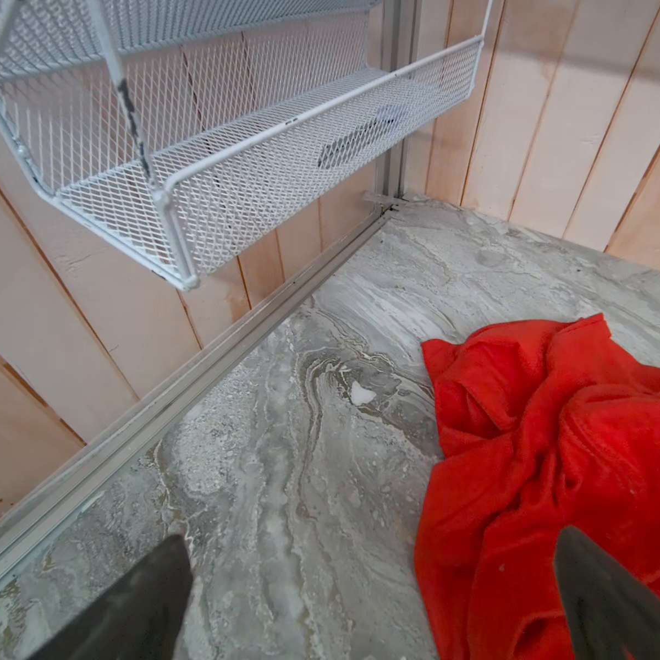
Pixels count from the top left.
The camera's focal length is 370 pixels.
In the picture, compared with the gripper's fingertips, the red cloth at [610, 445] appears higher.
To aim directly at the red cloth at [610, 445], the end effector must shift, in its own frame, down.
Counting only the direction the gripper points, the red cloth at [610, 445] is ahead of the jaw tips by 7.0 cm.
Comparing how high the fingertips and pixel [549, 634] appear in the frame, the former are higher.
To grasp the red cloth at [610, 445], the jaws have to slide right.
